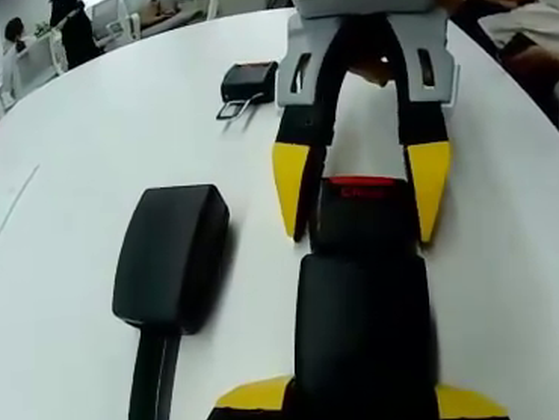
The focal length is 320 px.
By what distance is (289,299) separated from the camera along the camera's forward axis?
0.143 metres

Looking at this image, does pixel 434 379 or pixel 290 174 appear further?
pixel 290 174

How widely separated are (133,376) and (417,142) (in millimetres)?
174

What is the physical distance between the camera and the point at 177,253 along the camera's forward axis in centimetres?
14.2

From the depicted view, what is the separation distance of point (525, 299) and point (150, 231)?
0.189 metres

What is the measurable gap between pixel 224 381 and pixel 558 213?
8.53 inches

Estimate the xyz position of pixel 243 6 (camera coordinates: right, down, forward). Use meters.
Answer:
(-0.382, -1.638, 2.229)

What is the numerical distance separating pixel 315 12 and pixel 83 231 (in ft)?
0.674

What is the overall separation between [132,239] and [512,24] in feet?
3.686

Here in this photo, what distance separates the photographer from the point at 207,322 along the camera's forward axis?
0.142 m

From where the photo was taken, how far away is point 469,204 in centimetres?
16.4

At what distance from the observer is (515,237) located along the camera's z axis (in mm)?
143

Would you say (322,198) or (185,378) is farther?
(322,198)

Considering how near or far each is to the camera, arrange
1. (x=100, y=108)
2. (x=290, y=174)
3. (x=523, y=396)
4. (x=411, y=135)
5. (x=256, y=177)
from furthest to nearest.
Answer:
(x=100, y=108) > (x=256, y=177) > (x=290, y=174) > (x=411, y=135) > (x=523, y=396)

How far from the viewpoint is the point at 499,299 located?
122 mm

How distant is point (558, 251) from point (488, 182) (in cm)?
6.5

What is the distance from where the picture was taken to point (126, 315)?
133 mm

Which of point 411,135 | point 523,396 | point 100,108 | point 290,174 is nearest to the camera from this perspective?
point 523,396

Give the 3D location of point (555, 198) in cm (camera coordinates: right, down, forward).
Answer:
(18.2, -1.2, 15.6)

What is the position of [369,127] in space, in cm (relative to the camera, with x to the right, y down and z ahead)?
(6.4, -6.2, 22.5)

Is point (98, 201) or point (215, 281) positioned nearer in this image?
point (215, 281)

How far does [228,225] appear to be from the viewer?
0.589 ft

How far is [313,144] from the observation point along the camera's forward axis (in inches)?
6.46
